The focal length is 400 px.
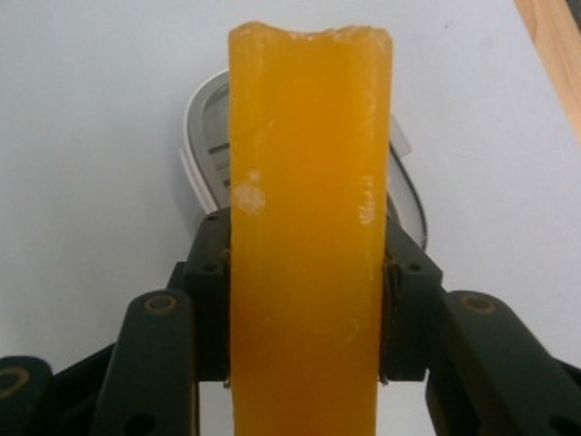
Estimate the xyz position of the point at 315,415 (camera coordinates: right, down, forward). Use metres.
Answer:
(0.005, 0.039, 0.078)

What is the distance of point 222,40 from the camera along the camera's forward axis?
9.04 inches

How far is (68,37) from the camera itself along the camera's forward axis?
0.696 feet

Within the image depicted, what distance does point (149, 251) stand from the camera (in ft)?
0.69

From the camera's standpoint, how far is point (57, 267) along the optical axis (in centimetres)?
19.9

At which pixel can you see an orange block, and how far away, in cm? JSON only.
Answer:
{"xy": [309, 226], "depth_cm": 7.4}

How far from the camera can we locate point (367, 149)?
0.07 meters

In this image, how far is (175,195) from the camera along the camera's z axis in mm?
215

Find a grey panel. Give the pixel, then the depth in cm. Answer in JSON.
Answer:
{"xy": [216, 153], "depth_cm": 17.1}

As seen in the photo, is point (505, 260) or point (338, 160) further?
point (505, 260)

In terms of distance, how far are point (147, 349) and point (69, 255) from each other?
171 mm

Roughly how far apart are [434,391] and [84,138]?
0.681 feet

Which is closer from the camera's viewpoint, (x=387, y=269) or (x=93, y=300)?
(x=387, y=269)

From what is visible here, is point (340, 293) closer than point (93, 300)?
Yes

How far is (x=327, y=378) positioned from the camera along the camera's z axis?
3.04 inches

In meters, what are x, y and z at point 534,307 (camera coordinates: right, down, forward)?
(0.149, 0.055, 0.252)

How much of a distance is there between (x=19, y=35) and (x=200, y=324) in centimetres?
22.3

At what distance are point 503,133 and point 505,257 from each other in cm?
7.8

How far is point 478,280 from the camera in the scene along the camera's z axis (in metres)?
0.25
